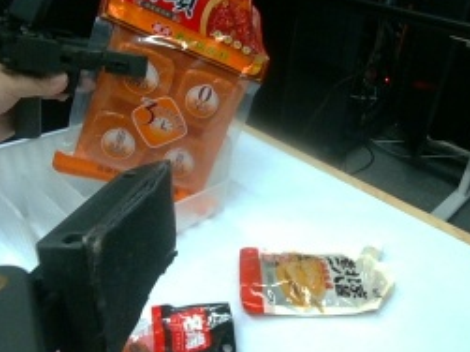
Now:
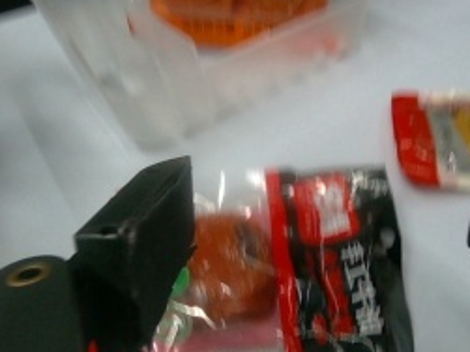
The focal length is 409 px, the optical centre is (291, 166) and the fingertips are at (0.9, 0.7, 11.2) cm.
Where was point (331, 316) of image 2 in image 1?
out of view
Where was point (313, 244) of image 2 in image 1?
out of view
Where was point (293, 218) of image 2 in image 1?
[168, 338]
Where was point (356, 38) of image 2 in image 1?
[222, 204]
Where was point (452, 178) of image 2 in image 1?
[271, 307]
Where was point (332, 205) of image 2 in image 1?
[194, 327]
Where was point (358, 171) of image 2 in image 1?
[212, 306]
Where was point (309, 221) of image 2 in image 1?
[179, 339]
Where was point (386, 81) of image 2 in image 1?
[238, 236]
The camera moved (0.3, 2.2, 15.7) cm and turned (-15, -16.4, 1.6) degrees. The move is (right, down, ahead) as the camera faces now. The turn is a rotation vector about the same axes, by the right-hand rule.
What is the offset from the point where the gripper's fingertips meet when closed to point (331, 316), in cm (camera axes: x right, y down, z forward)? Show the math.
Same point in image 1: out of view, so can't triangulate
Estimated depth ~ 17.4 cm
Right of the camera = (x - centre x) * depth / focal length = (331 - 291) * 17.4 / 409 = 1.7 cm
Down from the camera = (y - centre y) * depth / focal length = (316 - 166) * 17.4 / 409 = 6.4 cm
From the fingertips = (right, down, depth) - fingertips = (1.7, 6.4, 17.4) - (0.9, 0.7, 11.2) = (0.8, 5.7, 6.2) cm
Is that point where the fingertips would close? no
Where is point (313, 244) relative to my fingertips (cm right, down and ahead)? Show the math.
Same point in image 1: out of view, so can't triangulate
Estimated depth ~ 20.1 cm
Right of the camera = (x - centre x) * depth / focal length = (313 - 291) * 20.1 / 409 = 1.1 cm
Down from the camera = (y - centre y) * depth / focal length = (244 - 166) * 20.1 / 409 = 3.8 cm
From the fingertips = (right, down, depth) - fingertips = (1.1, 3.8, 20.1) - (0.9, 0.7, 11.2) = (0.2, 3.1, 8.9) cm
Is that point where the fingertips would close? no
